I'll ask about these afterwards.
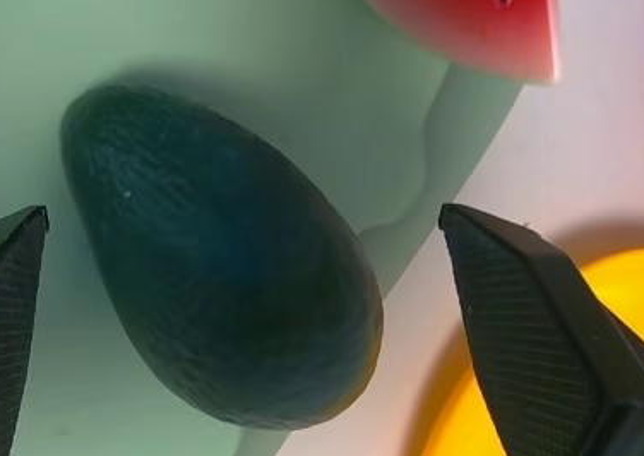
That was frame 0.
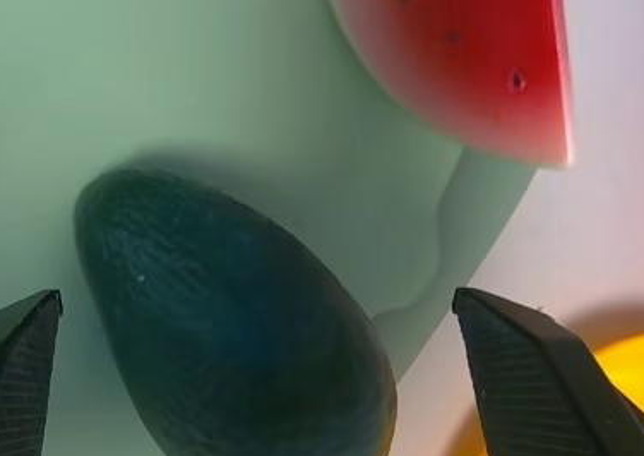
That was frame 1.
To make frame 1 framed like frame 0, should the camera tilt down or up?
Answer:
down
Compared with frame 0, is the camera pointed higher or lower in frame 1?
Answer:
higher
